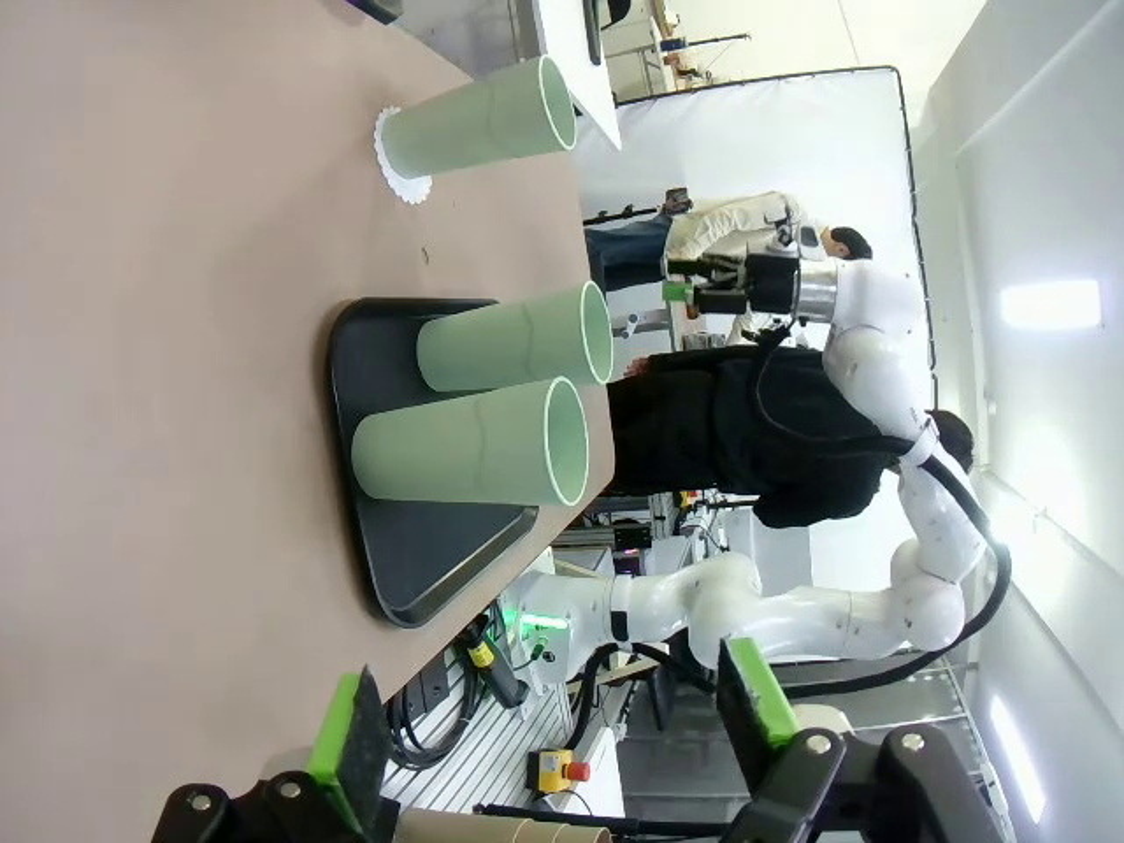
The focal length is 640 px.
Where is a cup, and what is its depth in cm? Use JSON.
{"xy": [555, 334], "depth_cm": 48.0}
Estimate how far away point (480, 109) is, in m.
0.482
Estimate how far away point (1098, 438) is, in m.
2.527
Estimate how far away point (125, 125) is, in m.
0.255
